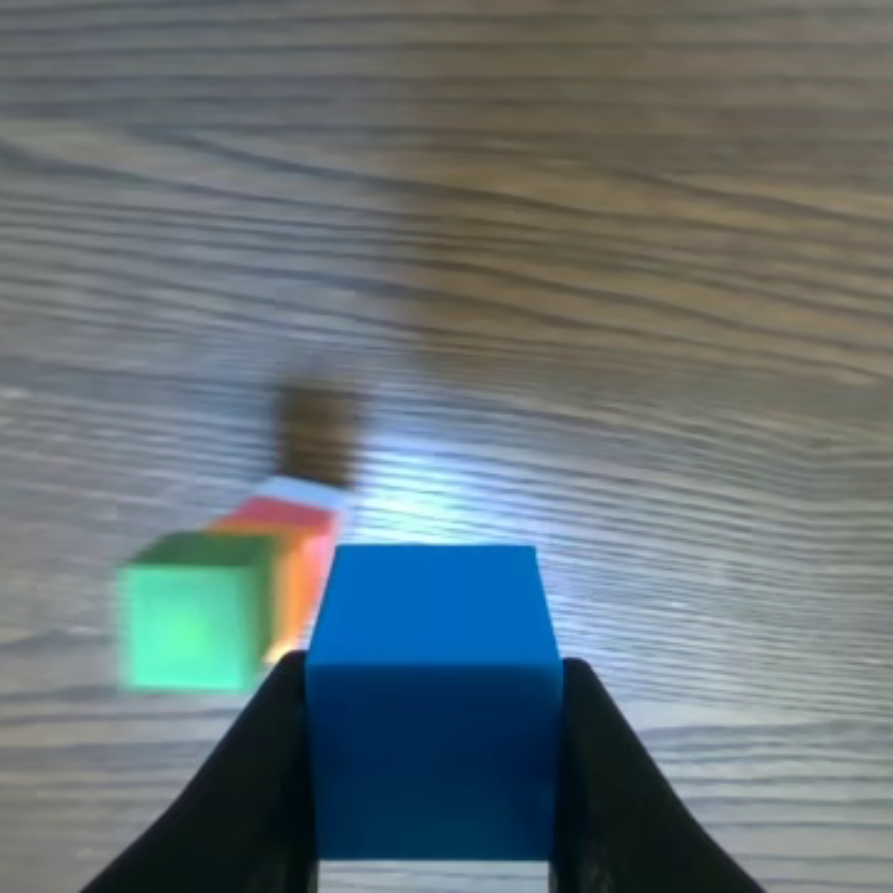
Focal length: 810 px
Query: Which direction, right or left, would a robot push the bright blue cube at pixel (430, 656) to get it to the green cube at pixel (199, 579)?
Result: Left.
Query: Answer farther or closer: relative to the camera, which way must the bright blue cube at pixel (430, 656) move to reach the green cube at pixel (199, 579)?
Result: Farther.
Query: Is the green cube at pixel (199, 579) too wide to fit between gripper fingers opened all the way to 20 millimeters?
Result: Yes.
